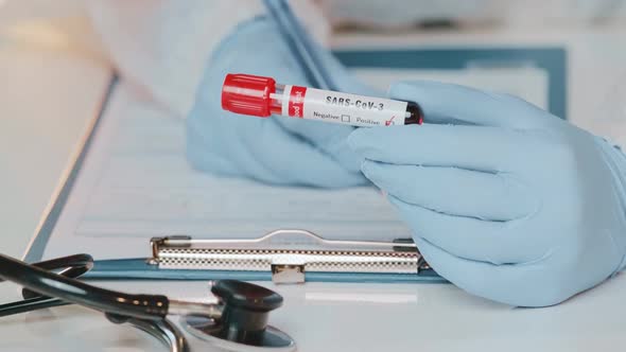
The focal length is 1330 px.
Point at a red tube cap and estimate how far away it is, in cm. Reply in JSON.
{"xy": [247, 94], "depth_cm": 55.1}
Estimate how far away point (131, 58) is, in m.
0.770
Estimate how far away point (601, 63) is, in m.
0.792
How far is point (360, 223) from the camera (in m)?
0.622
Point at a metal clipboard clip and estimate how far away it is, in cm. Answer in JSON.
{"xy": [289, 256], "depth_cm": 57.1}
